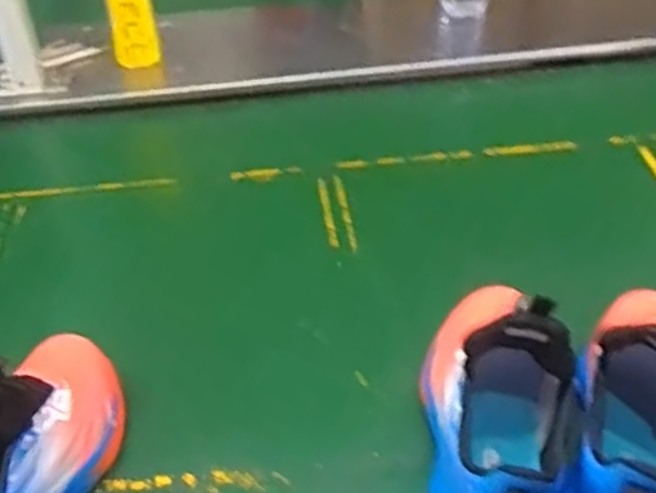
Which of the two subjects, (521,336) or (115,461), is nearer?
(521,336)

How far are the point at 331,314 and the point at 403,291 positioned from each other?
8.8 cm

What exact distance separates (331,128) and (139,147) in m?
0.251

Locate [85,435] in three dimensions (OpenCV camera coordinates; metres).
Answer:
(-0.195, 0.151, 0.632)

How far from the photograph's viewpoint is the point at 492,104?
1.108 m

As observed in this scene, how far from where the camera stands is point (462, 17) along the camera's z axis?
1.258 m

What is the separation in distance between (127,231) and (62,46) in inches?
16.52

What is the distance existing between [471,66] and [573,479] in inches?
29.09

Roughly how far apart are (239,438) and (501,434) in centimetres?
21.9

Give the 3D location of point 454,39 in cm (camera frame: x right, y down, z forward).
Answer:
(18.3, -29.9, 127.8)

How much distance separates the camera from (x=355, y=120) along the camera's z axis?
1102 millimetres

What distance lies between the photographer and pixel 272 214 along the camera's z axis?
943mm

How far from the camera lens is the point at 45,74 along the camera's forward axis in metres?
1.154

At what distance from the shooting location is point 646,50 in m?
1.187

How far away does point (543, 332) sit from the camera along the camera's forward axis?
58.1 cm

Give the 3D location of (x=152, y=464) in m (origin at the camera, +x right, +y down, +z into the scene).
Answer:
(-0.149, 0.184, 0.669)

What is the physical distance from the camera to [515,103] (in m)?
1.108

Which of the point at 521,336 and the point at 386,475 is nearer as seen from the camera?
the point at 521,336

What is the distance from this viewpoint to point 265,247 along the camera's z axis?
88.9 cm

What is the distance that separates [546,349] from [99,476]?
364 mm
